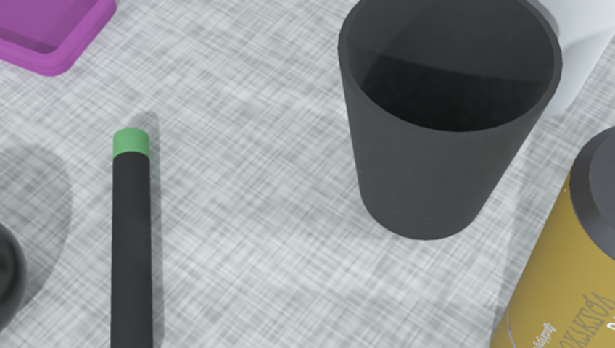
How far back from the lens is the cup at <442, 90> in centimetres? about 36.9 centimeters
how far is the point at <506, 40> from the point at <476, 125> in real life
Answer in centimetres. about 5.0 centimeters
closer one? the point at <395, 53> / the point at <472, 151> the point at <472, 151>
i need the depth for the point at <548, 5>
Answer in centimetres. about 33.2 centimeters
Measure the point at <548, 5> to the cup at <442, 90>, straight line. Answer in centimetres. about 6.1 centimeters
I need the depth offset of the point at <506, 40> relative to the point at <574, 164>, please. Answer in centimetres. about 10.3 centimeters
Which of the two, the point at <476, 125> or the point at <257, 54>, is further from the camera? the point at <257, 54>
